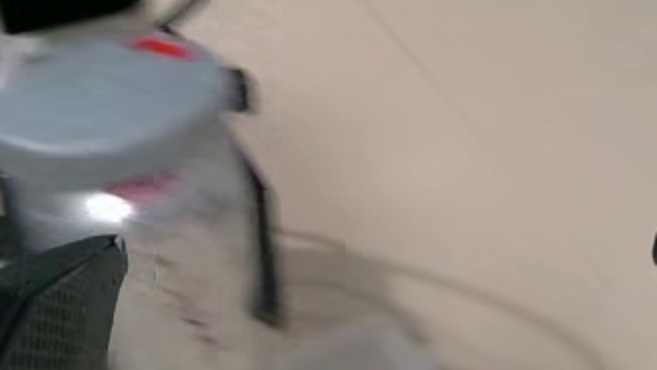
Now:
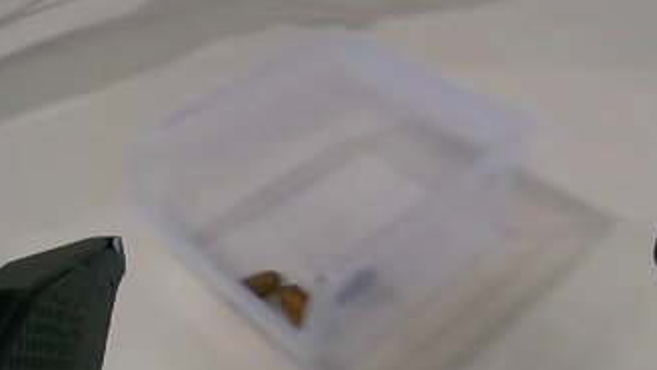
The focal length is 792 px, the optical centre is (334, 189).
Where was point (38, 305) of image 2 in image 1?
on the gripper
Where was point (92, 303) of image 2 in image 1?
on the gripper
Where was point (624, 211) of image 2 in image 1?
out of view
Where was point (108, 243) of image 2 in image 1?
on the gripper
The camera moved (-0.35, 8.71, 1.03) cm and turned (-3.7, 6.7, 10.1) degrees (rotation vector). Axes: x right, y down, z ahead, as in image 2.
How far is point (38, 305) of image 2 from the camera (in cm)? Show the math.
Match in image 1: it moves with the camera, so can't triangulate
Depth by eye ≈ 7.5 cm
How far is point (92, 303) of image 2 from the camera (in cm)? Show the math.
Match in image 1: it moves with the camera, so can't triangulate
Depth by eye ≈ 9.1 cm
